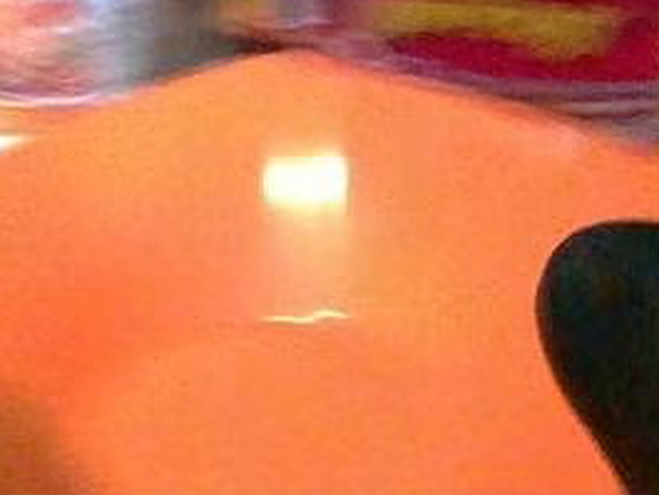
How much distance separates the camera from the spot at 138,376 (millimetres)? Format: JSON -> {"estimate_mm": 251}
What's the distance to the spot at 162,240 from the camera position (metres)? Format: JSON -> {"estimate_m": 0.269}
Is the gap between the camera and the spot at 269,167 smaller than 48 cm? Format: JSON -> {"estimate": true}
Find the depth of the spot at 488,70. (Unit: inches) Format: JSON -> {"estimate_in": 12.3}
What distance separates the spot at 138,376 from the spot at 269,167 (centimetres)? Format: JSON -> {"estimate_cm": 6.9}
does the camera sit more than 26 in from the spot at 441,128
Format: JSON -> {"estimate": false}
